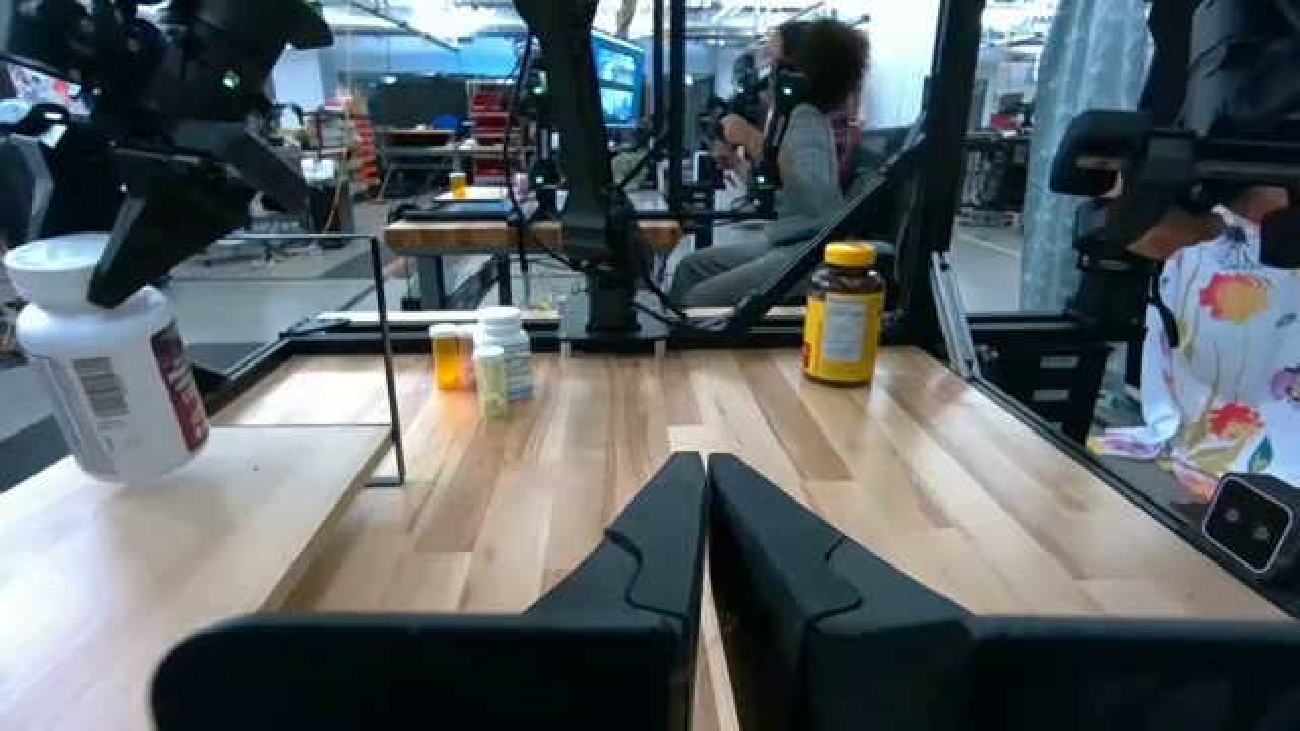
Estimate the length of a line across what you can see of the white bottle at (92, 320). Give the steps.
Physical size ≈ 14.3 cm
Edge pixels: (54, 237), (163, 473)
Apparent size = √((163 − 54)² + (473 − 237)²) = 260 px
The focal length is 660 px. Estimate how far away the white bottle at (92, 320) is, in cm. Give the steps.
Distance from the camera = focal length × physical size ÷ apparent size = 660 × 14.3 ÷ 260 = 36.3 cm
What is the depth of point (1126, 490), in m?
0.465
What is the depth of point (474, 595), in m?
0.370
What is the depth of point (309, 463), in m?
0.415
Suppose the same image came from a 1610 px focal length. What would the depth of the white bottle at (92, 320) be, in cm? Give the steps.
Distance from the camera = focal length × physical size ÷ apparent size = 1610 × 14.3 ÷ 260 = 88.5 cm
